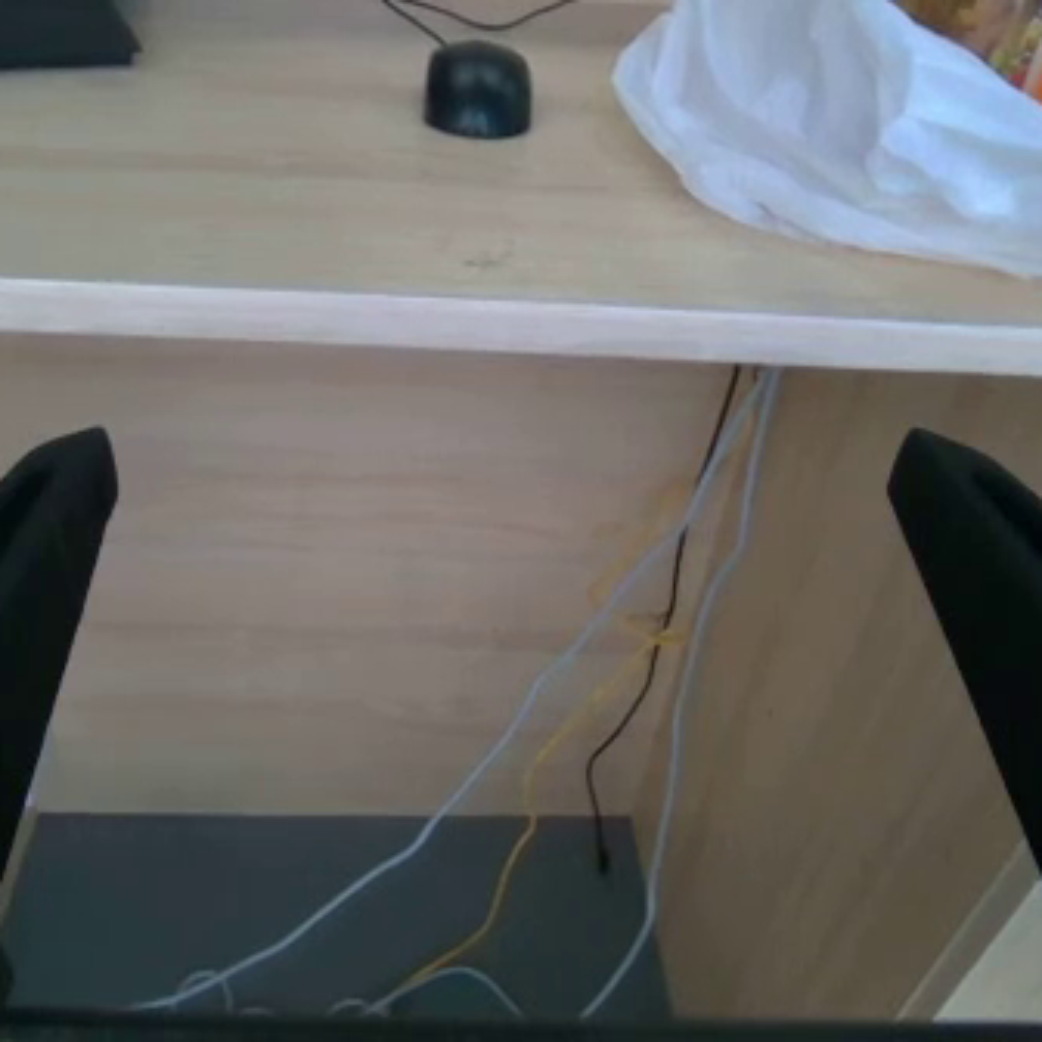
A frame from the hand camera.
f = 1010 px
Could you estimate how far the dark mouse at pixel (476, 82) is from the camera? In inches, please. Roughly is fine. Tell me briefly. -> The dark mouse at pixel (476, 82) lies at roughly 18 in from the camera.
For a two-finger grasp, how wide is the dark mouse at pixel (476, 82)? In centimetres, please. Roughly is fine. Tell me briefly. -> Side to side, the width of the dark mouse at pixel (476, 82) is about 5 cm.
